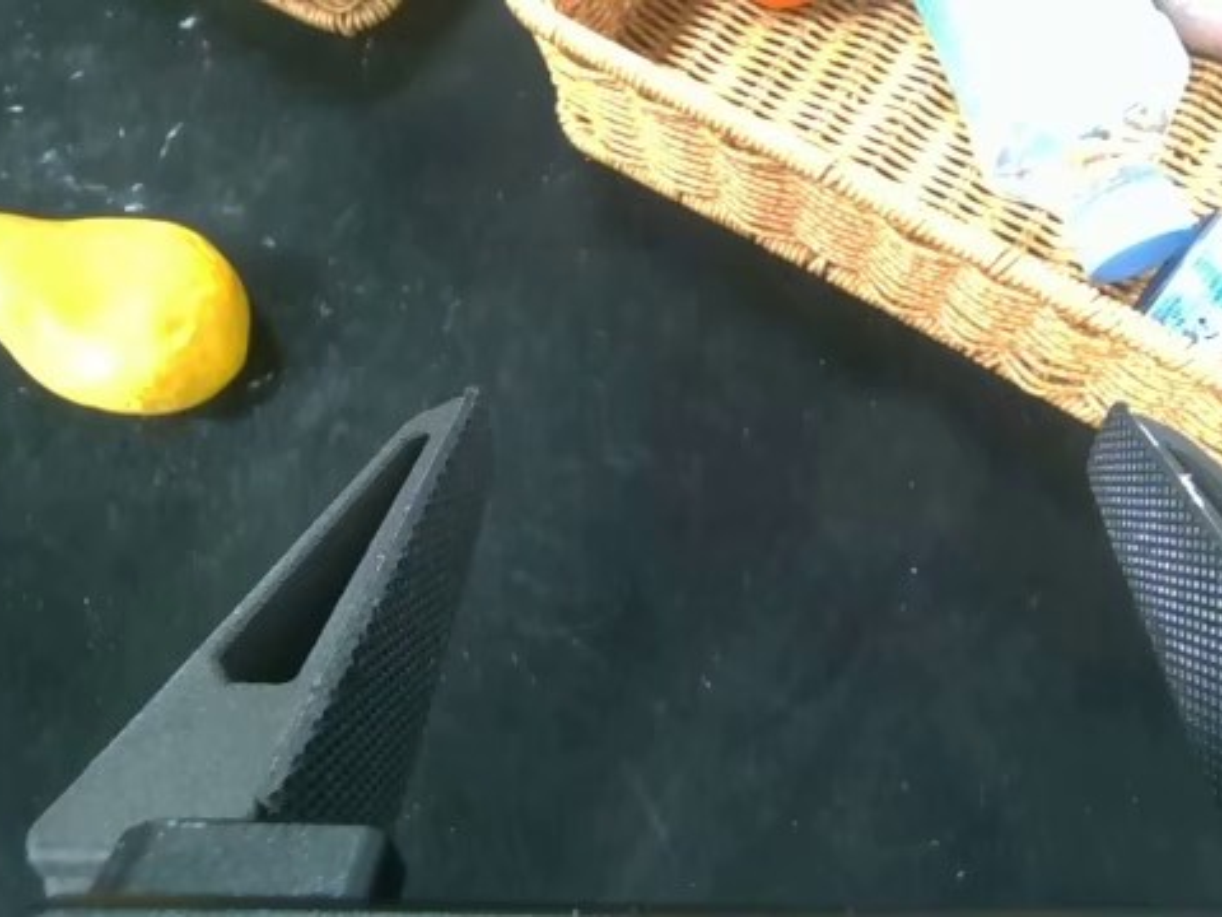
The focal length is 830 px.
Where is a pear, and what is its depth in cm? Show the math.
Location: (95, 312)
Opposite edges: (81, 407), (88, 221)
Apparent size = √((88 - 81)² + (407 - 221)²) = 186 px
True size ≈ 6.3 cm
Distance from the camera = focal length × true size / apparent size = 830 × 6.3 / 186 = 28.1 cm
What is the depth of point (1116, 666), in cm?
25.7
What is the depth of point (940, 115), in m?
0.304
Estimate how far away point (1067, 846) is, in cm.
24.5
